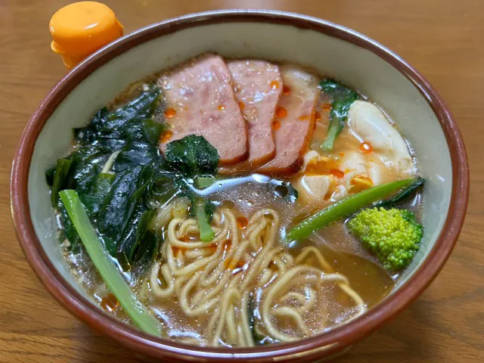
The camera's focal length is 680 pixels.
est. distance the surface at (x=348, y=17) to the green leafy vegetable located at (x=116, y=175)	176 mm
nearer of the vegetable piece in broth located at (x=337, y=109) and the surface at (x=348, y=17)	the vegetable piece in broth located at (x=337, y=109)
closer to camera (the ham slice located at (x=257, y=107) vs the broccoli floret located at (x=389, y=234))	the broccoli floret
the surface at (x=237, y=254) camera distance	283 mm
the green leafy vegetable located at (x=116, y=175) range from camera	295 mm
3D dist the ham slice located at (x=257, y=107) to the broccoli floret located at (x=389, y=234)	91 mm
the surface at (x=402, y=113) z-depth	309 mm
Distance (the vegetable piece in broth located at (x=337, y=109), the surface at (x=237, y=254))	89 mm
